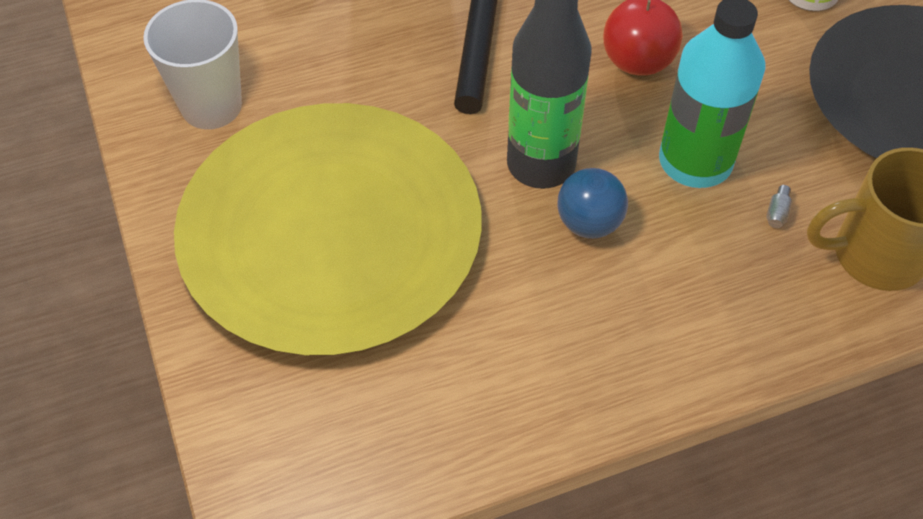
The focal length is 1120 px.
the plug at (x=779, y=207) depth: 91.7cm
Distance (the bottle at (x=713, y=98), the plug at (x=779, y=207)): 12.1cm
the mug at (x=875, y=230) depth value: 84.7cm
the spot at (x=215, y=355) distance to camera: 86.3cm
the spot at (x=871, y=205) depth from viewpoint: 83.9cm
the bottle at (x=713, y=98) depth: 85.7cm
